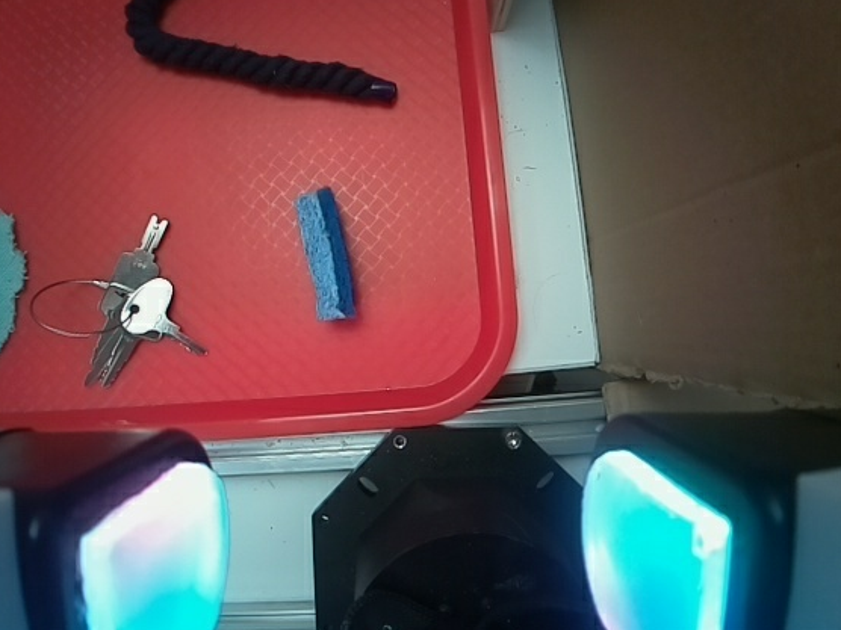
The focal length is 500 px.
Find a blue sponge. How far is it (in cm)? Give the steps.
Position in the image: (327, 256)
Edges: (313, 190), (340, 319)
Size in the image = sqrt((340 - 313)**2 + (319 - 190)**2) = 132 px
Real size ~ 7.3 cm
Distance = focal length * real size / size in the image = 500 * 7.3 / 132 = 27.7 cm
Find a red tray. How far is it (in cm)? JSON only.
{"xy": [492, 215], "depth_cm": 28.0}
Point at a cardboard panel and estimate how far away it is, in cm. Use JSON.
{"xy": [729, 138], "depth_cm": 16.5}
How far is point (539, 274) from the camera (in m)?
0.291
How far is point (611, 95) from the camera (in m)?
0.242
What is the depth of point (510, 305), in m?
0.276
